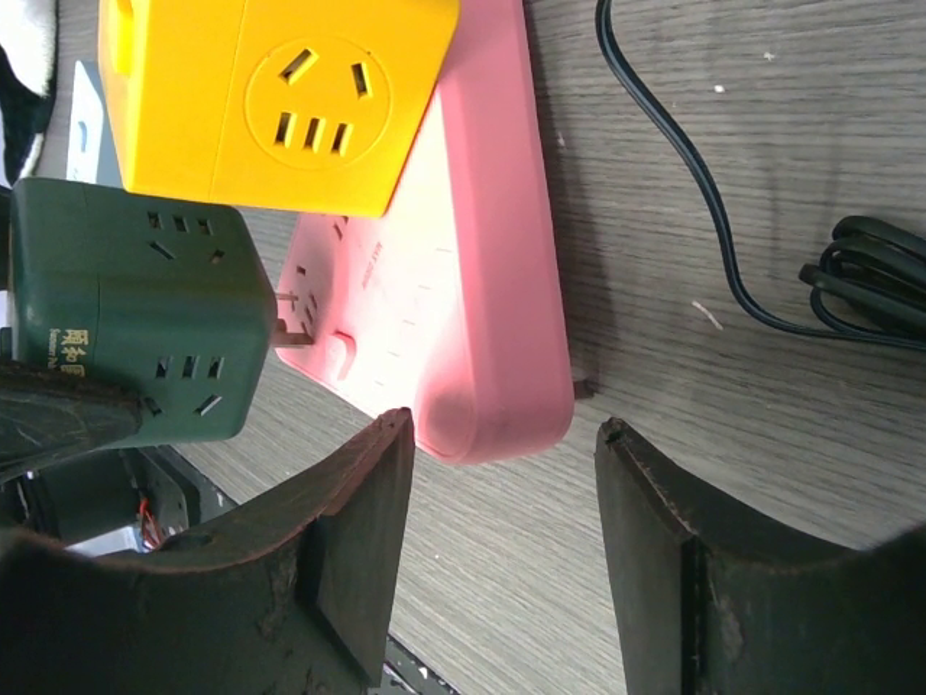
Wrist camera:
Prompt: If you numbered the yellow cube adapter at x=268, y=93 and the pink power strip at x=421, y=285 from left to right, which would get number 1: the yellow cube adapter at x=268, y=93 or the pink power strip at x=421, y=285?
Response: the yellow cube adapter

Prompt: If this photo were placed immediately to the left of another photo, would the yellow cube adapter at x=268, y=93 be closer to the join than to this photo's outer edge?
Response: no

Prompt: If y coordinates were measured upward from the bottom edge of the photo, which of the pink power strip at x=421, y=285 or the yellow cube adapter at x=268, y=93 would have the larger y?
Response: the yellow cube adapter

